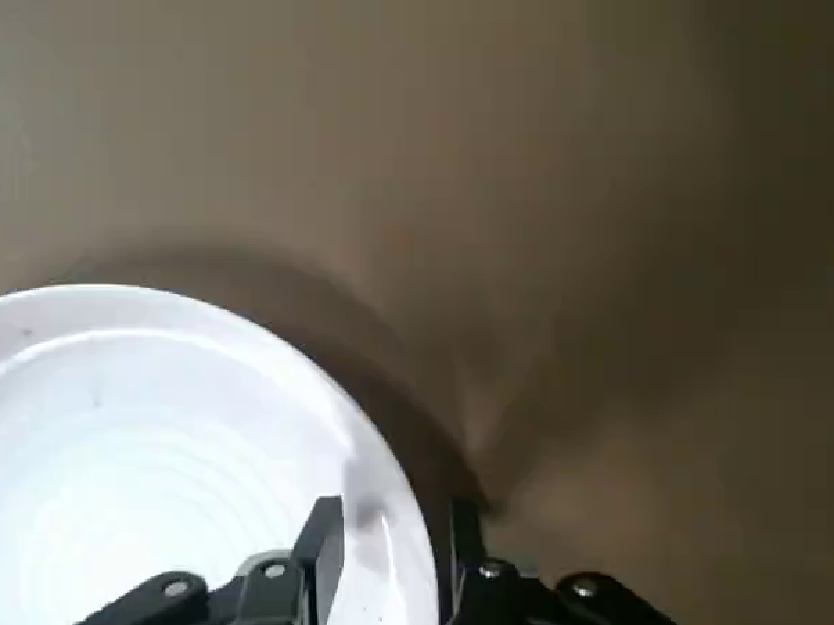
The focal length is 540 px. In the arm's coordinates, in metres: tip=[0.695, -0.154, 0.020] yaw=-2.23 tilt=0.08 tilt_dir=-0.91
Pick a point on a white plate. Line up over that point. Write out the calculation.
White plate: pixel (164, 437)
Where the gripper would land: (399, 522)
Error right in the image ≈ -0.074 m
Error up in the image ≈ 0.022 m
Image right, in the arm's axes = (cos(yaw), sin(yaw)) = (cos(-2.23), sin(-2.23)) = (-0.612, -0.790)
Image up, in the arm's axes = (-sin(yaw), cos(yaw)) = (0.790, -0.612)
Move = error right × image right + error up × image up = -0.074 × (-0.612, -0.790) + 0.022 × (0.790, -0.612) = (0.063, 0.045) m
Goal = tip + move = (0.695, -0.154) + (0.063, 0.045) = (0.758, -0.109) m
Length of the move = √(0.063² + 0.045²) = 0.077 m
Lined up already (within 0.02 m)? 0.077 ≥ 0.02, so no
